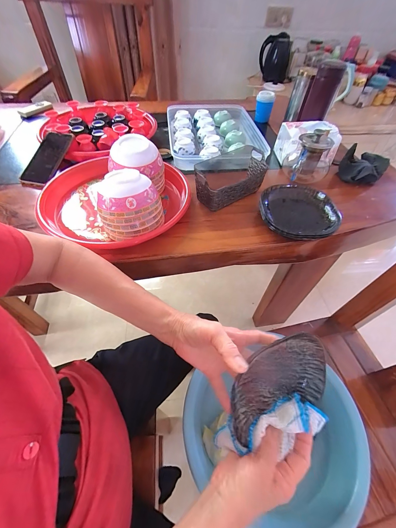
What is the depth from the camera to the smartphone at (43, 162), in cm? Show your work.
Edges: (63, 133), (30, 185)
Actual span across the view ≈ 14.2 cm
Apparent span = √((63 − 30)² + (185 − 133)²) = 62 px
Focal length ≈ 220 px
Distance = focal length × actual span ÷ apparent span = 220 × 14.2 ÷ 62 = 50.4 cm
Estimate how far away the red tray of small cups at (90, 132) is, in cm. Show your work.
Edges: (38, 141), (149, 113)
Actual span across the view ≈ 31.8 cm
Apparent span = √((149 − 38)² + (141 − 113)²) = 114 px
Distance = focal length × actual span ÷ apparent span = 220 × 31.8 ÷ 114 = 61.4 cm
